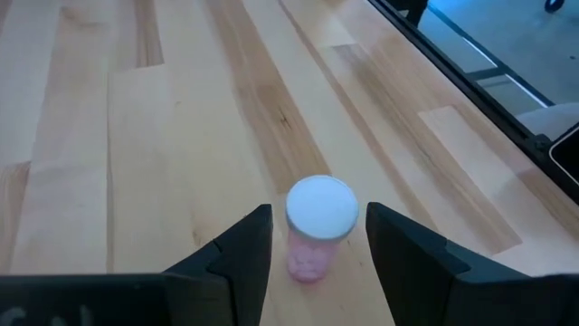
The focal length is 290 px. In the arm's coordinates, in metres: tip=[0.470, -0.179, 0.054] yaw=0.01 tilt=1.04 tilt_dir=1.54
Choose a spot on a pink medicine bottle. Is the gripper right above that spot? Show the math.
Pink medicine bottle: pixel (320, 202)
Where the gripper would land: (319, 216)
Gap right in the image ≈ 0.000 m
Gap up in the image ≈ 0.003 m
Image right, in the arm's axes = (cos(yaw), sin(yaw)) = (cos(0.01), sin(0.01)) = (1.000, 0.010)
Image up, in the arm's axes = (-sin(yaw), cos(yaw)) = (-0.010, 1.000)
Move = gap right × image right + gap up × image up = 0.000 × (1.000, 0.010) + 0.003 × (-0.010, 1.000) = (0.000, 0.003) m
New position = tip + move = (0.470, -0.179) + (0.000, 0.003) = (0.470, -0.176) m
Distance to move = √(0.000² + 0.003²) = 0.003 m
Lined up (within 0.02 m)? 0.003 < 0.02, so yes
